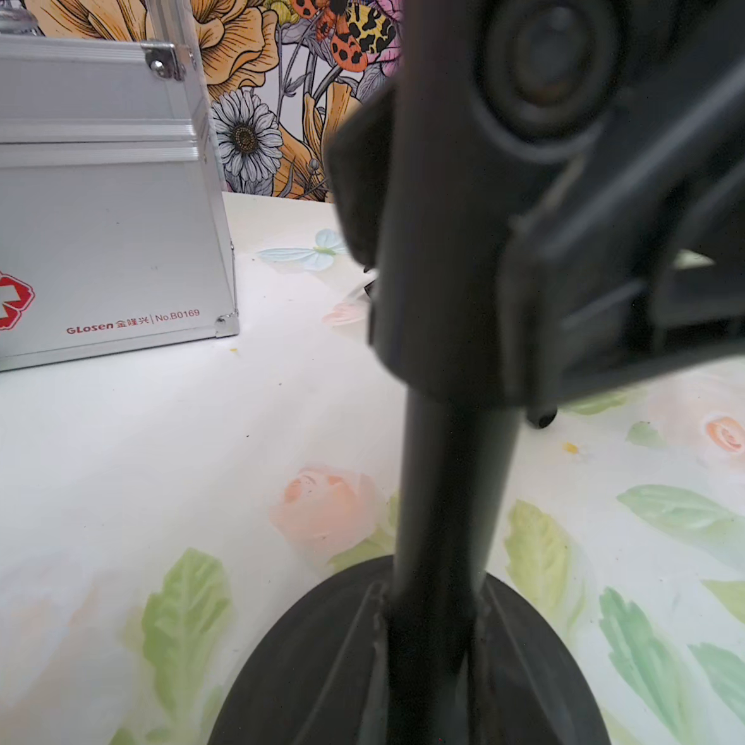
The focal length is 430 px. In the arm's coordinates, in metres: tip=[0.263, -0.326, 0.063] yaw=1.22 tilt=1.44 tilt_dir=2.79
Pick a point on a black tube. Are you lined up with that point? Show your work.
Black tube: at (430, 617)
Going straight down, the gripper lands at: (420, 727)
Error right in the image ≈ -0.002 m
Error up in the image ≈ -0.013 m (measured parallel to the ground, though from here the point appears above the landing spot)
Image right, in the arm's axes = (cos(yaw), sin(yaw)) = (cos(1.22), sin(1.22)) = (0.344, 0.939)
Image up, in the arm's axes = (-sin(yaw), cos(yaw)) = (-0.939, 0.344)
Move = error right × image right + error up × image up = -0.002 × (0.344, 0.939) + (-0.013) × (-0.939, 0.344) = (0.012, -0.006) m
Goal = tip + move = (0.263, -0.326) + (0.012, -0.006) = (0.275, -0.332) m
Length of the move = √(0.012² + (-0.006)²) = 0.013 m
Lined up (within 0.02 m)? 0.013 < 0.02, so yes
